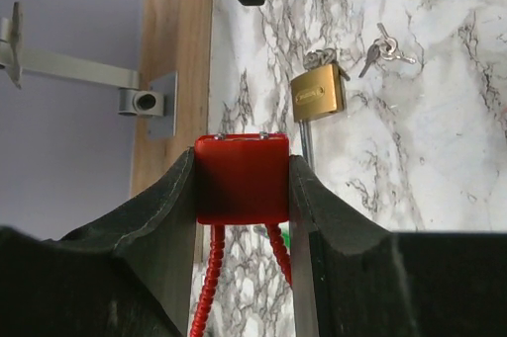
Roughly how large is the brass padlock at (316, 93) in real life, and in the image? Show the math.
Real size ~ 4.6 cm
Opposite edges: (311, 70), (321, 116)
Size in the image = sqrt((321 - 311)**2 + (116 - 70)**2) = 47 px
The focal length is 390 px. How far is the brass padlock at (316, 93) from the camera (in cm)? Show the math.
Distance from the camera = focal length * real size / size in the image = 390 * 4.6 / 47 = 38.2 cm
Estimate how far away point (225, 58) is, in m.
0.52
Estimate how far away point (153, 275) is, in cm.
7.6
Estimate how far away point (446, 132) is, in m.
0.29
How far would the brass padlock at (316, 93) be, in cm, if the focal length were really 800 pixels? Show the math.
Distance from the camera = focal length * real size / size in the image = 800 * 4.6 / 47 = 78.3 cm
